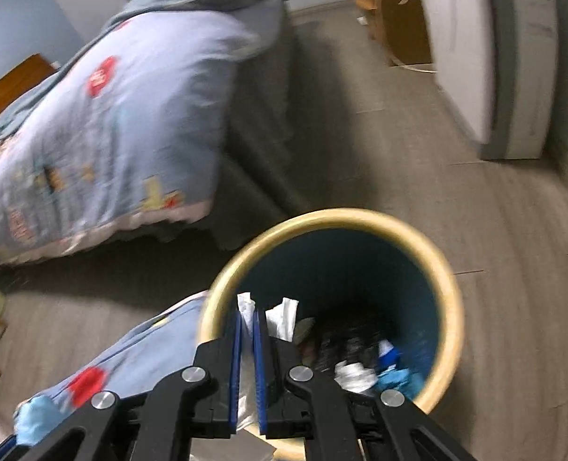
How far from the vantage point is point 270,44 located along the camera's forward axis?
23.74 inches

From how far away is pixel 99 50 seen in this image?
377mm

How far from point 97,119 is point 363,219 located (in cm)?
40.1

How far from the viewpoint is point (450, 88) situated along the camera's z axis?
0.696 m

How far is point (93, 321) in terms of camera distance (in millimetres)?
708

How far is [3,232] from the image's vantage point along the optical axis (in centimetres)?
67.5

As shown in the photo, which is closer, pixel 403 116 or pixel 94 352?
pixel 94 352

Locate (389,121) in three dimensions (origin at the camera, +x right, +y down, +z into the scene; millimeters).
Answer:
(337, -341, 824)

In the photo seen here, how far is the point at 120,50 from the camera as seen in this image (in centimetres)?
33.5

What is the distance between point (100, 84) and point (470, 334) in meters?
0.746

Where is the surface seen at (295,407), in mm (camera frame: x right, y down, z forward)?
(4, 47, 67)

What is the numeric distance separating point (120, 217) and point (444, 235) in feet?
2.009

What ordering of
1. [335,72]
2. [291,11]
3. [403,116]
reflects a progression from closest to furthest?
1. [403,116]
2. [335,72]
3. [291,11]

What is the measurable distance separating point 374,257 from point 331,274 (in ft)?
0.232

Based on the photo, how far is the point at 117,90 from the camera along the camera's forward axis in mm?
312

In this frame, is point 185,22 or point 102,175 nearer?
point 185,22

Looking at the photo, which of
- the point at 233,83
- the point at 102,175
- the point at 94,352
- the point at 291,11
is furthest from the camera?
the point at 291,11

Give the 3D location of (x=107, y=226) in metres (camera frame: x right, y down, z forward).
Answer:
(-0.310, -0.011, 0.444)

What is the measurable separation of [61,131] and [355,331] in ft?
2.097

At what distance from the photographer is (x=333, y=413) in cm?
6.0

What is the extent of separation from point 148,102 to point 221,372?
0.997 ft

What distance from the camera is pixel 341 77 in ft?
3.606

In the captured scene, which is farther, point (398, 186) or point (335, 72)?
point (335, 72)
